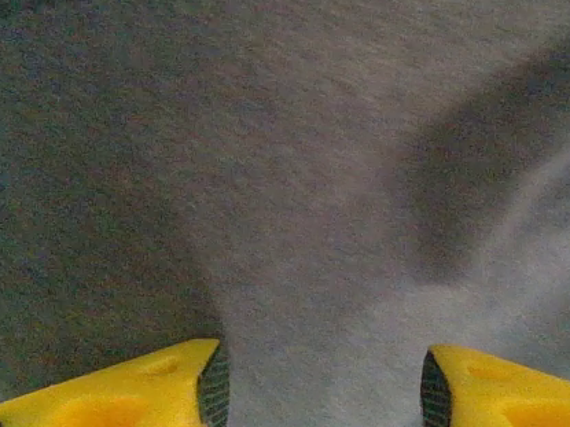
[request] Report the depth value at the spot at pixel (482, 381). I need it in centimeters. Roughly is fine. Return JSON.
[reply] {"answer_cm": 8}
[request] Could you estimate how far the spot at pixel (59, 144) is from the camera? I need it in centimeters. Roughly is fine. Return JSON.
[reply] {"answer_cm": 8}
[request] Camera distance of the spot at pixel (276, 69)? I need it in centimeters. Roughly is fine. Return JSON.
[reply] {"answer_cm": 8}
